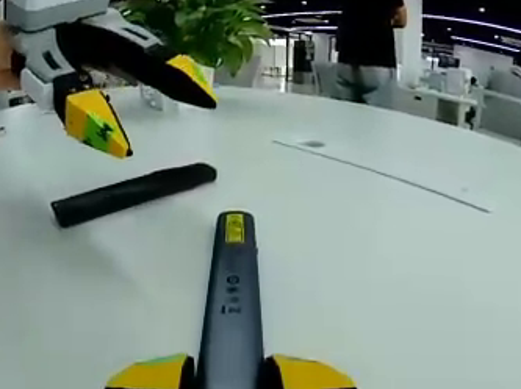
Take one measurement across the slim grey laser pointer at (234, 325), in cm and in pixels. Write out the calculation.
Actual size ≈ 2.3 cm
Edges: (203, 324), (261, 326)
Apparent size = √((261 − 203)² + (326 − 324)²) = 58 px
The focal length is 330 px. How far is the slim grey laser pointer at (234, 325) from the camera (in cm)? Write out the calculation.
Depth = focal length × actual size ÷ apparent size = 330 × 2.3 ÷ 58 = 13.1 cm
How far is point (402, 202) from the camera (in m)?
0.27
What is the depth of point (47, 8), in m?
0.17
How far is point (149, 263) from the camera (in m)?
0.19
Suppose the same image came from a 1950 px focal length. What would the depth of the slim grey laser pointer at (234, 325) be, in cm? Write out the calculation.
Depth = focal length × actual size ÷ apparent size = 1950 × 2.3 ÷ 58 = 77.3 cm
